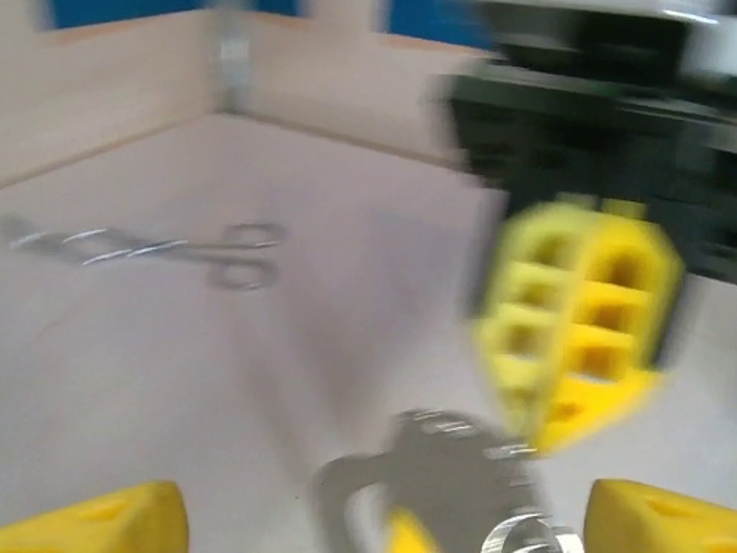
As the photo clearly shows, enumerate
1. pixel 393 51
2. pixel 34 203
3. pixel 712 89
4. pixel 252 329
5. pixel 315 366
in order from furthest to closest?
pixel 393 51, pixel 34 203, pixel 252 329, pixel 315 366, pixel 712 89

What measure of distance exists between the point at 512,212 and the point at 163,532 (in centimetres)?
10.5

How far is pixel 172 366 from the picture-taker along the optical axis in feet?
1.24

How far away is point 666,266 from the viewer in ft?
0.43

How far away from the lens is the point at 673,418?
36.1cm

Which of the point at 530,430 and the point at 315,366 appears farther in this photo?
the point at 315,366

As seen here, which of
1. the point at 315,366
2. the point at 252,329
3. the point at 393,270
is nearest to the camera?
the point at 315,366

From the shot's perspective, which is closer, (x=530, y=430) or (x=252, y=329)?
(x=530, y=430)

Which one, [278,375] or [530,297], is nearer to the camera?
[530,297]

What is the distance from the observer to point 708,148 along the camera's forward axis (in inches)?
5.22

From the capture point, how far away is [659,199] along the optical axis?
13.4 cm

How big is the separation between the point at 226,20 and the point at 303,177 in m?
0.33

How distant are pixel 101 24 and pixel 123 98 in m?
0.09

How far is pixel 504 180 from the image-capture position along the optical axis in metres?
0.15

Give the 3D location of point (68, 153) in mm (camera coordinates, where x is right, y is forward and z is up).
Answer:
(-351, 687, 144)

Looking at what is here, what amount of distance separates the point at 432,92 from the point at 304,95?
19.7 cm

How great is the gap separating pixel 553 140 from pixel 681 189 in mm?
34

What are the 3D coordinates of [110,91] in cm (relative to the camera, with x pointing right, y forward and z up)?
(-31.3, 71.5, 22.5)

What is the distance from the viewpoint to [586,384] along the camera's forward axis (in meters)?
0.14

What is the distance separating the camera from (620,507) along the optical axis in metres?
0.08

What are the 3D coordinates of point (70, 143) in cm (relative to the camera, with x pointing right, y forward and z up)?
(-34.8, 68.6, 15.6)

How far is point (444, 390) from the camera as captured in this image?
0.37 m

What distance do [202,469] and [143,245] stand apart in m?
0.26
